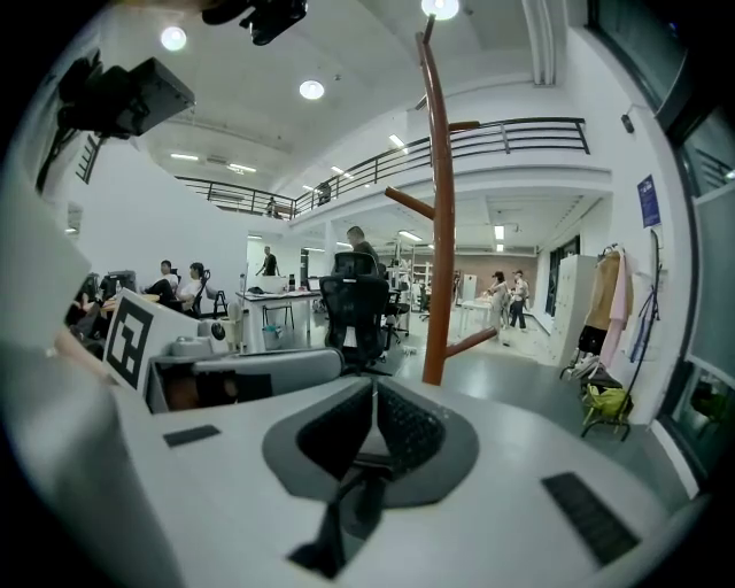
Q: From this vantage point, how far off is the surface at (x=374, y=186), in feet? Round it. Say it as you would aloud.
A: ten feet
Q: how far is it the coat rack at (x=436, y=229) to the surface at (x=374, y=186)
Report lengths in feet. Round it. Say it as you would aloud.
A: twelve feet
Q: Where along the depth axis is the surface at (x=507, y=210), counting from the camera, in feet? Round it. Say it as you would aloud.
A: nine feet
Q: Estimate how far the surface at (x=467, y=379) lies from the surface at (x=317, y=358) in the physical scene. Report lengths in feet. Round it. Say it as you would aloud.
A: eight feet
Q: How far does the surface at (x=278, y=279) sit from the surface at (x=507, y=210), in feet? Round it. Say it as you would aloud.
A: fourteen feet
